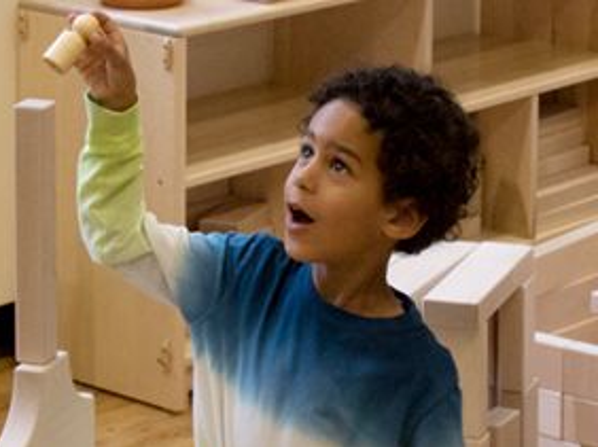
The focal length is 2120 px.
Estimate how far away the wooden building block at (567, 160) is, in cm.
480.9
